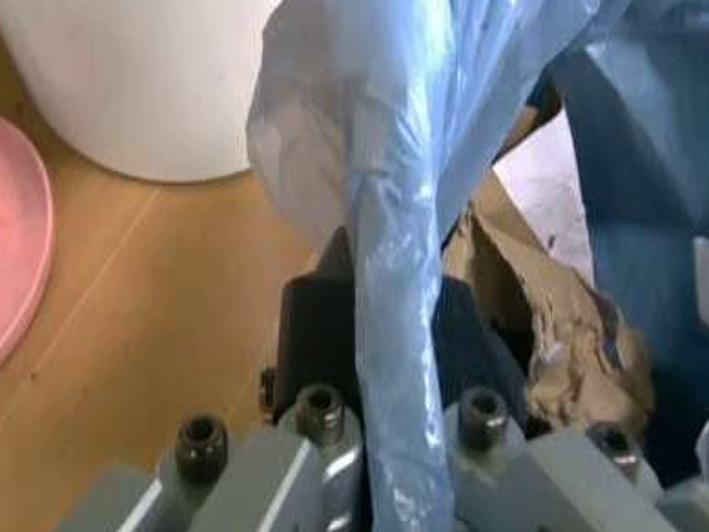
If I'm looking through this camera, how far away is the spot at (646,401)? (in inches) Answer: 8.8 in
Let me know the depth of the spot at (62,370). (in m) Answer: 0.441 m
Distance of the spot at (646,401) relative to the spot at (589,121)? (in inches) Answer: 3.1 in
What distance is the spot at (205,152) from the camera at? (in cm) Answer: 47.9 cm
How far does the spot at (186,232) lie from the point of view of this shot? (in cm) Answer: 49.7 cm
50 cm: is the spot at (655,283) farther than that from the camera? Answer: No
